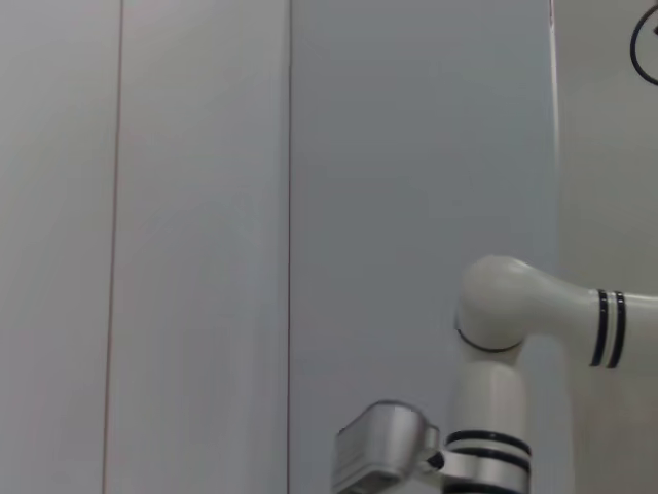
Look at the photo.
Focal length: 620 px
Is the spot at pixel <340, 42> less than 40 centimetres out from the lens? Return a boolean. false
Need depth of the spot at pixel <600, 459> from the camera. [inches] approx. 67 inches
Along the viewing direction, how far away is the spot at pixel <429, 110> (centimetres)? approx. 89 centimetres
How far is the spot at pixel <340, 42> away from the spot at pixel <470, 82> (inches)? approx. 8 inches
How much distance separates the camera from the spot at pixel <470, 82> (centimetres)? approx. 87 centimetres
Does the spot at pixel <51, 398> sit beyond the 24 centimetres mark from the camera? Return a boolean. true
